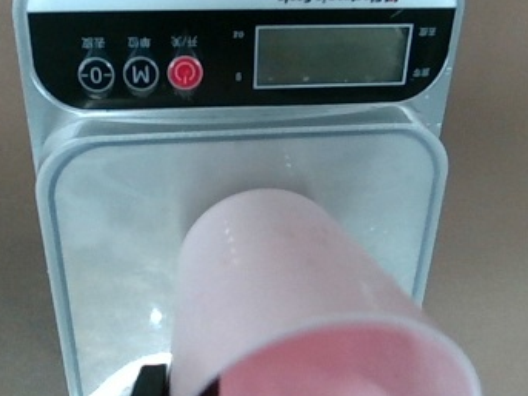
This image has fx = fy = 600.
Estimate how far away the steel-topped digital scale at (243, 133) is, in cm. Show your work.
True span ≈ 14.6 cm
Edges: (35, 193), (441, 141)
Span in pixels = √((441 − 35)² + (193 − 141)²) = 409 px
Depth = focal length × true span / span in pixels = 600 × 14.6 / 409 = 21.4 cm
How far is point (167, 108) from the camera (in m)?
0.205
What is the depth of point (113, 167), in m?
0.206
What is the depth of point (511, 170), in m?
0.265
